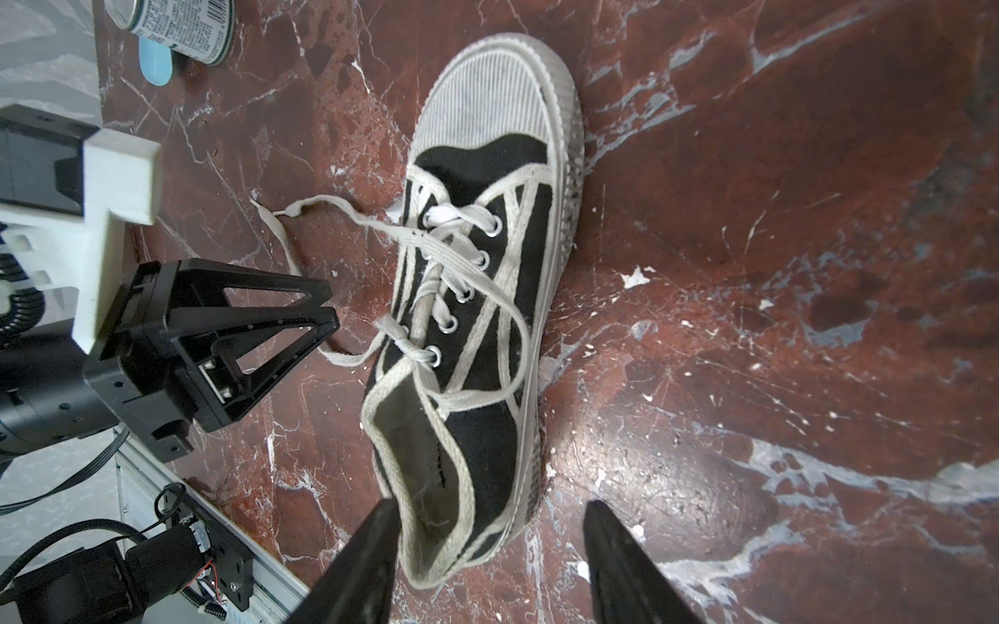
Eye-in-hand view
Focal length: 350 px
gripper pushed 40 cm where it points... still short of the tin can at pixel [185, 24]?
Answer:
No.
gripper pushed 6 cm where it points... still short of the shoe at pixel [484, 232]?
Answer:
Yes.
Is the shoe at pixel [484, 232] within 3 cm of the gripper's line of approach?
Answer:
No.
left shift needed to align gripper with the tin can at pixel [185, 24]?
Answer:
Yes.
